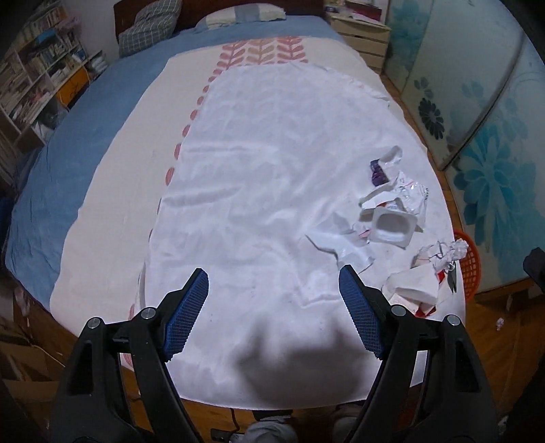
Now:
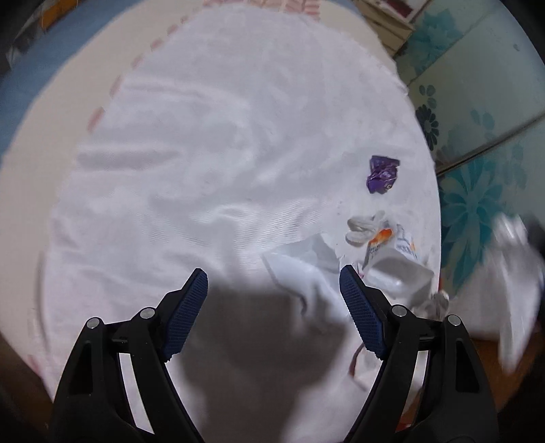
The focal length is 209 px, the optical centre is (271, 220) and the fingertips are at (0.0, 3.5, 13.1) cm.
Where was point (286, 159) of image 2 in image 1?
[309, 177]
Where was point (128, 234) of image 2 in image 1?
[217, 240]
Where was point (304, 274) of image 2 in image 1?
[333, 239]
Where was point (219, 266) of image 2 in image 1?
[280, 246]
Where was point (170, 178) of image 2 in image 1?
[238, 203]
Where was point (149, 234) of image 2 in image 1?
[231, 238]
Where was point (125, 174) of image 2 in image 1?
[205, 206]
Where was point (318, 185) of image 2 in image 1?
[332, 187]
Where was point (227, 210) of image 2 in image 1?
[279, 214]
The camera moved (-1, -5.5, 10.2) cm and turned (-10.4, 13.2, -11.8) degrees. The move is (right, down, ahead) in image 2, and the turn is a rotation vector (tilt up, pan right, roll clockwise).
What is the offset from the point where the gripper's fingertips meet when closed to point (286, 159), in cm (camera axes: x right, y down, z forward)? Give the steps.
Same point in image 1: (309, 177)
Lens distortion: small
With the camera's turn undone = (309, 177) rotated by (10.4, -13.2, 11.8) degrees = (274, 141)
Parallax in y = 141 - 159 = -18 px
Pixels from centre = 141 - 220 = -79 px
Depth = (focal length * move down - pixels from centre * move ahead) / parallax = (209 * (-5.5) - (-79) * 10.2) / (-18) = (-1149.5 - (-805.8)) / (-18) = -343.7 / (-18) = 19.1 cm
Right of the camera ≈ 1.5 cm
Down from the camera ≈ -5.7 cm
Offset = (right, down, depth) - fingertips = (1.5, -5.7, 19.1) - (0.0, 3.5, 13.1) = (1.5, -9.2, 6.0) cm
Between the fingers? no
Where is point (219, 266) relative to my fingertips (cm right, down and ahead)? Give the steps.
Same point in image 1: (280, 246)
Lens distortion: small
With the camera's turn undone = (280, 246) rotated by (10.4, -13.2, 11.8) degrees = (230, 204)
Parallax in y = 204 - 266 = -62 px
Pixels from centre = 204 - 220 = -16 px
Depth = (focal length * move down - pixels from centre * move ahead) / parallax = (209 * (-5.5) - (-16) * 10.2) / (-62) = (-1149.5 - (-163.2)) / (-62) = -986.3 / (-62) = 15.9 cm
Right of the camera ≈ -4.1 cm
Down from the camera ≈ 3.6 cm
Offset = (right, down, depth) - fingertips = (-4.1, 3.6, 15.9) - (0.0, 3.5, 13.1) = (-4.1, 0.1, 2.8) cm
Between the fingers? no
